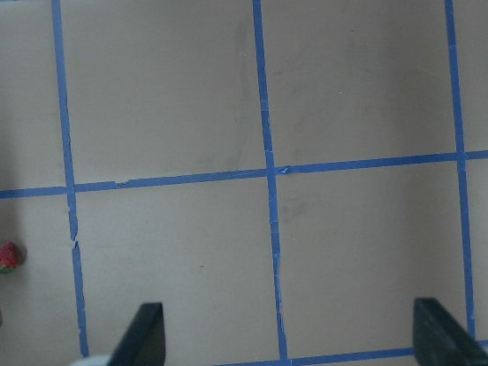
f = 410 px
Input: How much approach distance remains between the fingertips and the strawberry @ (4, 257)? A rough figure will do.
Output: 0.30 meters.
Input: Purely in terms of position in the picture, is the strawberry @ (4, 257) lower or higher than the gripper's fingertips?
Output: Higher.
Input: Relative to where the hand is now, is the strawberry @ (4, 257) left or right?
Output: Left.
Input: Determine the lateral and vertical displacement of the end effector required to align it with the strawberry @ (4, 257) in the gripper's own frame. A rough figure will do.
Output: Left: 0.30 meters, then down: 0.08 meters.
